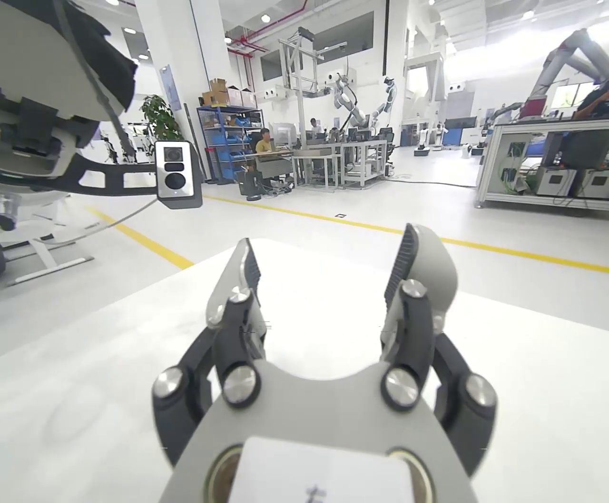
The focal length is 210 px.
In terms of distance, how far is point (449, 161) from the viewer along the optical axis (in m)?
5.332

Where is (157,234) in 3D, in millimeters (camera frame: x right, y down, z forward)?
(-1876, -11, 2401)

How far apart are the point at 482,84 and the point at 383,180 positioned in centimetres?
408.7

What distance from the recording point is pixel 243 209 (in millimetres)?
3141

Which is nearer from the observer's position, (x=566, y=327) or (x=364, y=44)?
(x=566, y=327)

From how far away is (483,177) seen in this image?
2480 mm

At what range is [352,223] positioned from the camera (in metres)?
2.420

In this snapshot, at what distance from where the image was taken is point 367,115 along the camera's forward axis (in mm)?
3736

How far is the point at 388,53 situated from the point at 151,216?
254.17 inches

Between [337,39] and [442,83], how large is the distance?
3.063m

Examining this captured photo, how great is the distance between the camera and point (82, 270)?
1723mm

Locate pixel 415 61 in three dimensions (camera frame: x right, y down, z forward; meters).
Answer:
(2.454, -4.606, 5.626)

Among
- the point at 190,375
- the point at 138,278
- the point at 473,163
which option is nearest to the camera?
the point at 190,375

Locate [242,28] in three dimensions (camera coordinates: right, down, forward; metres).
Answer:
(-2.246, -5.784, 5.945)

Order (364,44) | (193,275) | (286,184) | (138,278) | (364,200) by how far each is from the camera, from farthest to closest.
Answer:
(364,44) → (286,184) → (364,200) → (138,278) → (193,275)

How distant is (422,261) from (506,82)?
7.685 metres

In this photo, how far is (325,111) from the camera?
14.683 feet

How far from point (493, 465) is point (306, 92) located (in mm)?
4761

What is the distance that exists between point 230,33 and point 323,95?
4.415 meters

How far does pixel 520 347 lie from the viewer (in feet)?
0.855

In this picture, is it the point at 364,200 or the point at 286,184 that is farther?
the point at 286,184

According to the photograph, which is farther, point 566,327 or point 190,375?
point 566,327

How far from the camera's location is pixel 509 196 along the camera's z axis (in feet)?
7.763
